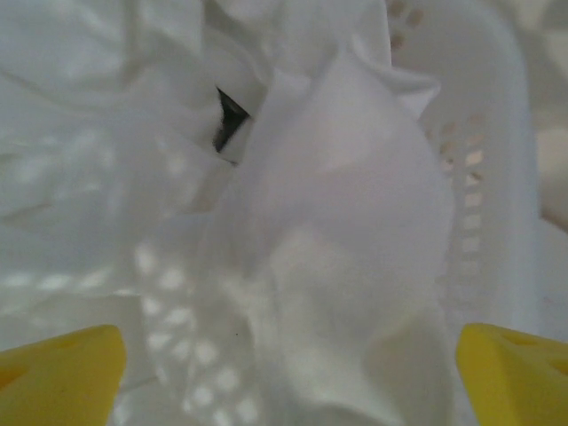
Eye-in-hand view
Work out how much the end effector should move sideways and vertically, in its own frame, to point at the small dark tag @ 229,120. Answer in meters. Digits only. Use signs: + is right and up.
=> -0.033, 0.034
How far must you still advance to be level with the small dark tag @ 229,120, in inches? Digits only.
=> 5.0
